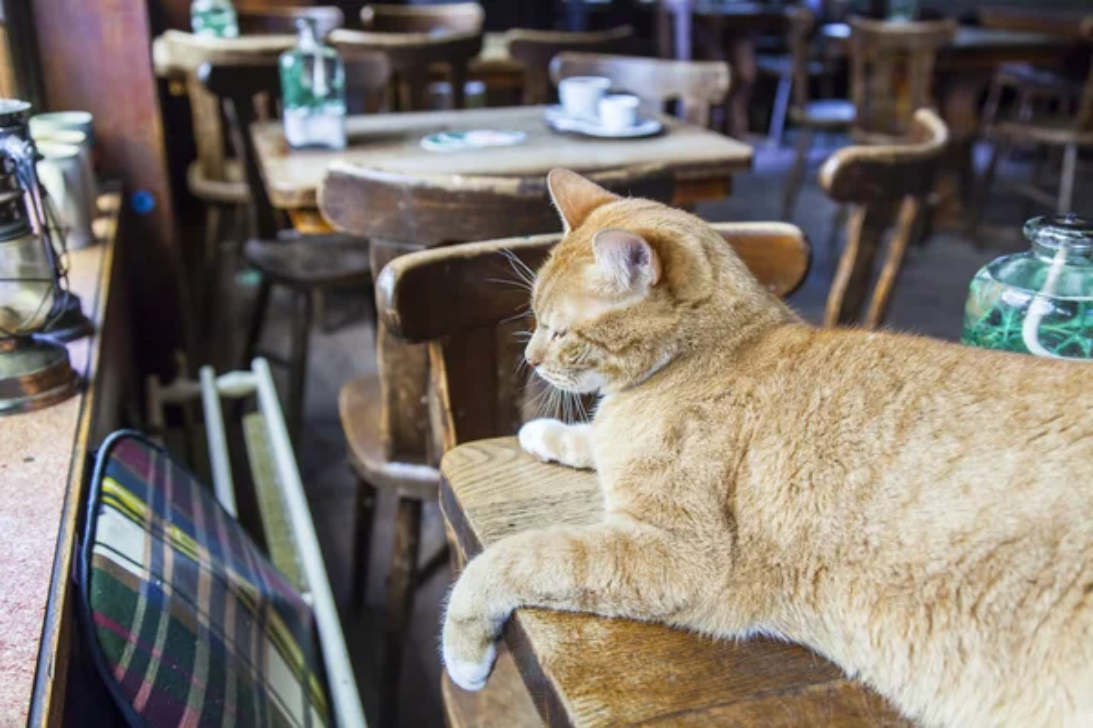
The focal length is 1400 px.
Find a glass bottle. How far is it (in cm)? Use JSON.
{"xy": [314, 91], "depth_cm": 236.6}
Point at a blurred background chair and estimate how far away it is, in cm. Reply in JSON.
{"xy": [275, 248], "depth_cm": 251.8}
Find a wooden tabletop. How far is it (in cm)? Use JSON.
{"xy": [500, 161], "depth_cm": 218.8}
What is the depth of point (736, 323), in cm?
142.9
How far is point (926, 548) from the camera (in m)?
1.305
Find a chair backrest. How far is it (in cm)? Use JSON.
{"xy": [498, 317], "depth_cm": 159.5}
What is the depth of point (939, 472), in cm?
130.7
